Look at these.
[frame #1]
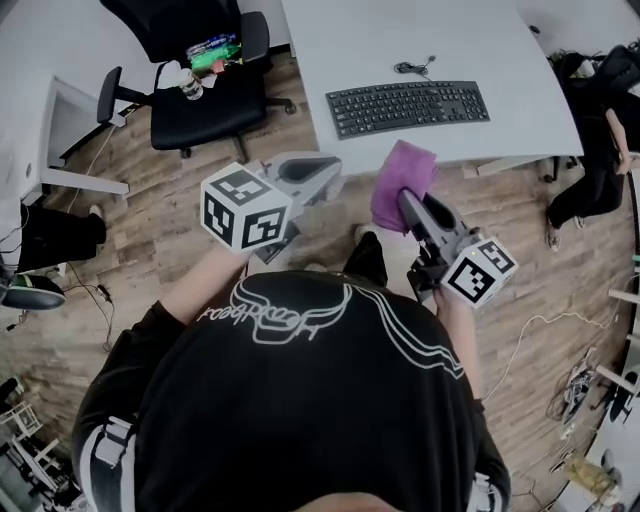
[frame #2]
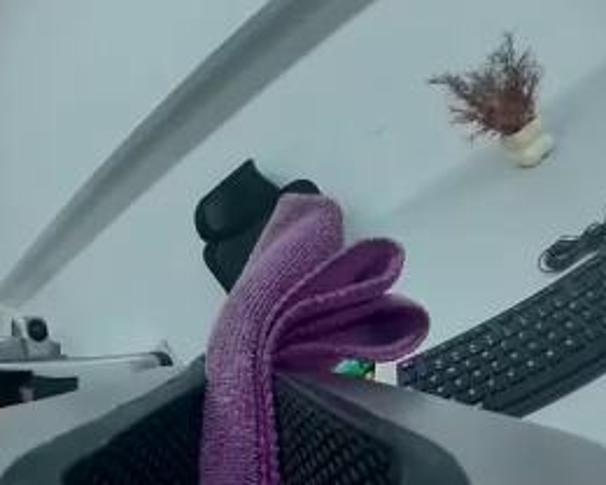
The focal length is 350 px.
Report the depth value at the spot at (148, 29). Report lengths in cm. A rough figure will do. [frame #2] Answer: 97 centimeters.
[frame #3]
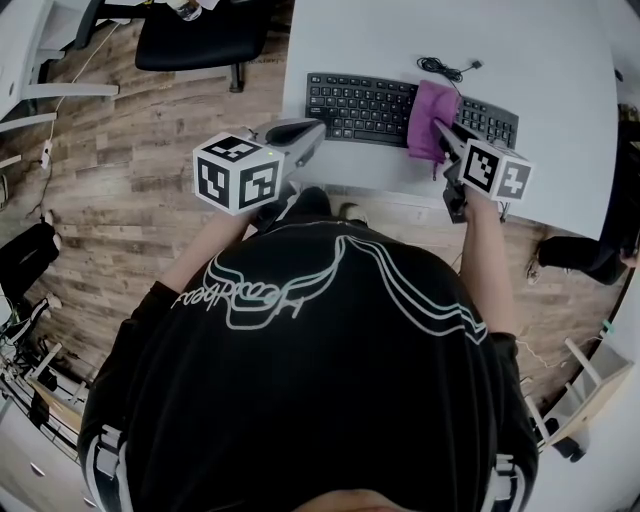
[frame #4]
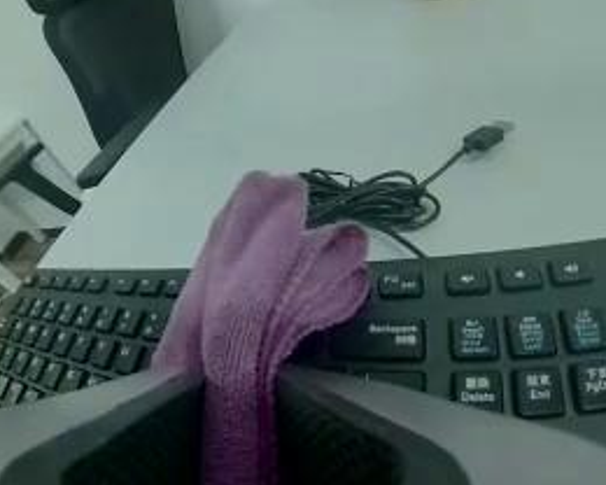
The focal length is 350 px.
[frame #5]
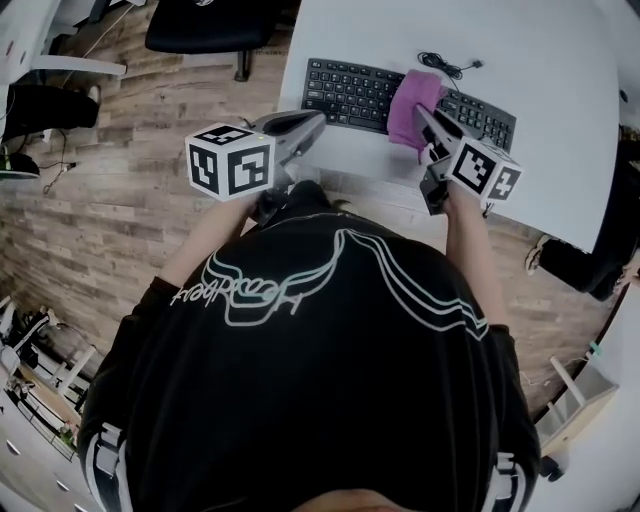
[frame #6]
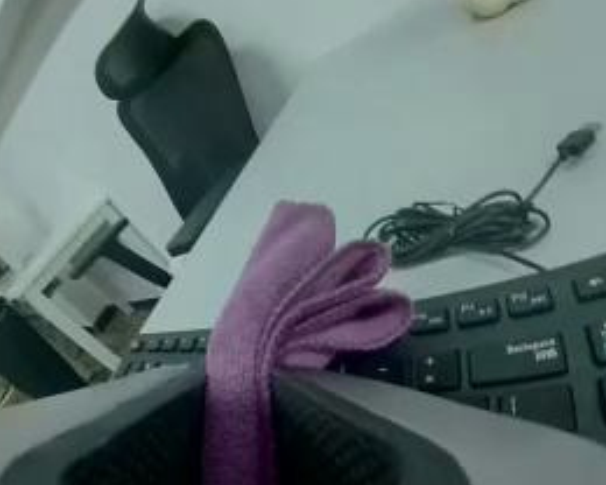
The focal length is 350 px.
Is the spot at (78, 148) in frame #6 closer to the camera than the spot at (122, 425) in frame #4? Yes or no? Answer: No.
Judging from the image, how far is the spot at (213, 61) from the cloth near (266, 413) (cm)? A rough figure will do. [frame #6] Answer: 84 centimeters.
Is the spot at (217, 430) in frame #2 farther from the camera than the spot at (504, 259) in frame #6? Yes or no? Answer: No.
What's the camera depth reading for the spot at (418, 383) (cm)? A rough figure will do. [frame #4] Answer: 12 centimeters.
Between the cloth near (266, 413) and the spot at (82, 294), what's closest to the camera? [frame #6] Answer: The cloth near (266, 413).
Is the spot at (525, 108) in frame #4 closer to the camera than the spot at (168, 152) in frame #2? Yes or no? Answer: Yes.
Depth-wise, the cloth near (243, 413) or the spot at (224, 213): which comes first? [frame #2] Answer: The cloth near (243, 413).
